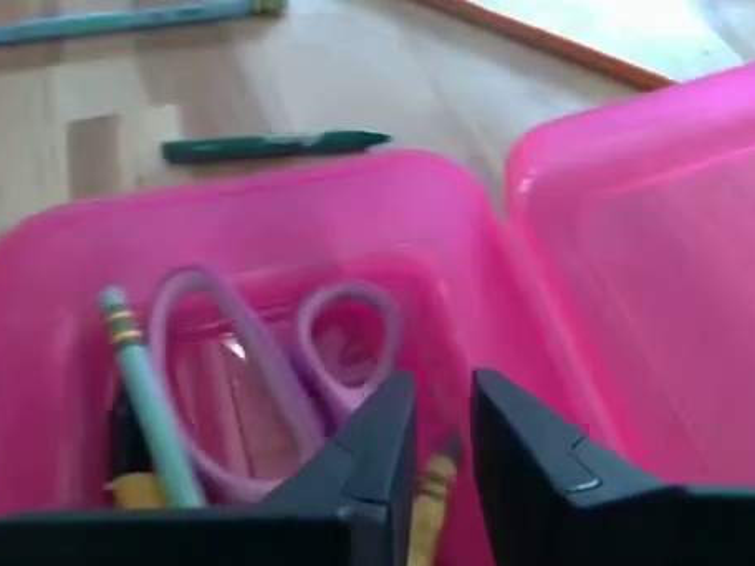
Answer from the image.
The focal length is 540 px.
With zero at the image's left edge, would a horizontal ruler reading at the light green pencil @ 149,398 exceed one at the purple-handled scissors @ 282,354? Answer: No.
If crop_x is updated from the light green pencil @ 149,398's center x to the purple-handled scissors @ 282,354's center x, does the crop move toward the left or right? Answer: Right.
